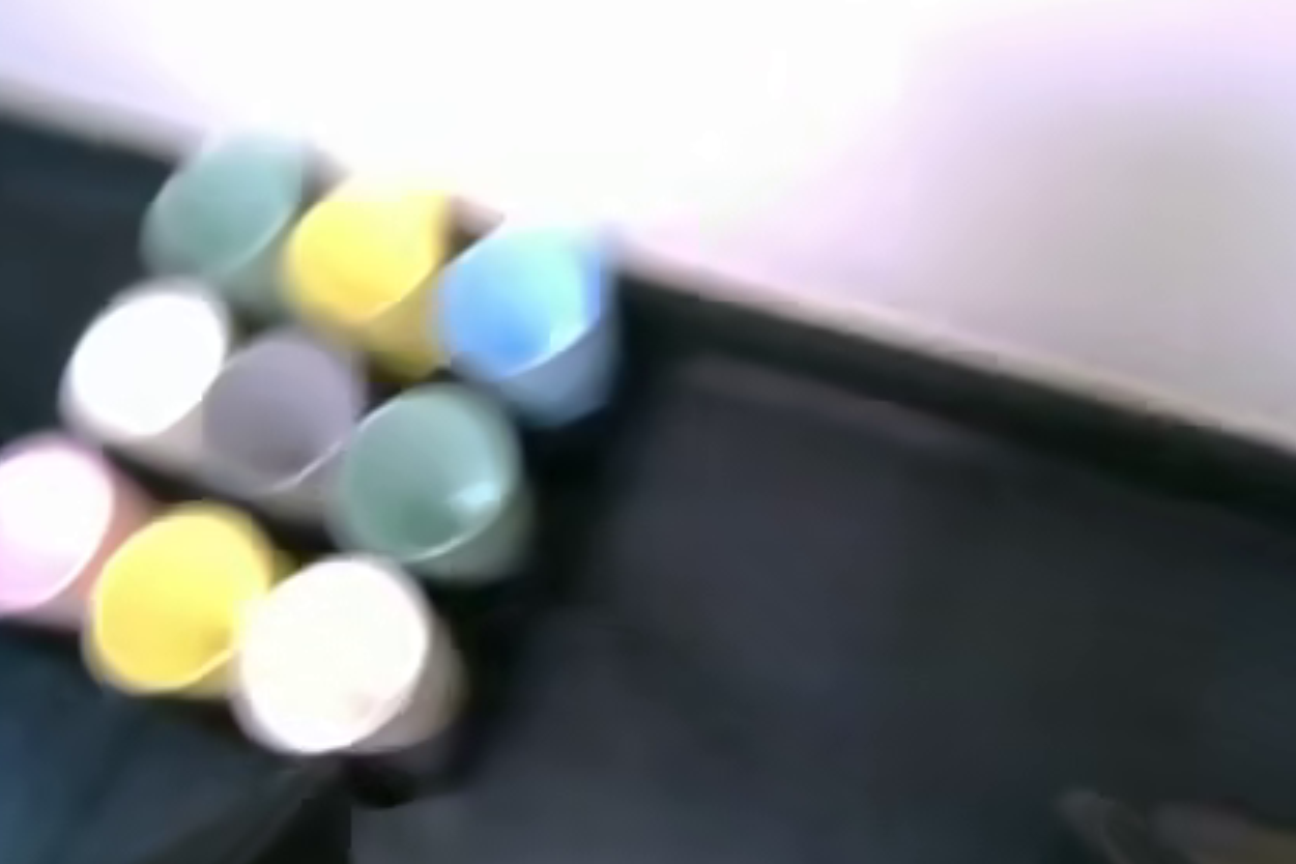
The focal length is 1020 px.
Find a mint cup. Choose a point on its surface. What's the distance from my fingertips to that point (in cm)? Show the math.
Where the fingertips would meet: pixel (697, 834), depth ≈ 9.7 cm
Mint cup: pixel (433, 505), depth ≈ 44.4 cm
Ahead = object depth − fingertip depth = 44.4 − 9.7 = 34.7 cm
Right of the fingertips ≈ -11.4 cm
Down from the fingertips ≈ -2.1 cm
Straight-line distance = √(ahead² + right² + down²) = √(34.7² + (-11.4)² + (-2.1)²) = 36.6 cm
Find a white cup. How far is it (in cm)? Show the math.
Pixel: (349, 669)
Edge pixels: (237, 655), (458, 655)
Size in pixels = 458 − 237 = 221 px
Real size ≈ 8.5 cm
Distance = focal length × real size ÷ size in pixels = 1020 × 8.5 ÷ 221 = 39.2 cm
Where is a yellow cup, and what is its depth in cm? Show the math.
Pixel: (197, 567)
Edge pixels: (135, 690), (223, 509)
Size in pixels = √((223 − 135)² + (690 − 509)²) = 201 px
Real size ≈ 7.9 cm
Distance = focal length × real size ÷ size in pixels = 1020 × 7.9 ÷ 201 = 40.1 cm
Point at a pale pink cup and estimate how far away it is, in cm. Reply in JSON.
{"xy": [54, 508], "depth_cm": 45.0}
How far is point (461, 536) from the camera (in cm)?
40.6
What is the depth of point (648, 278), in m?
0.48
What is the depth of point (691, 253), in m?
0.47
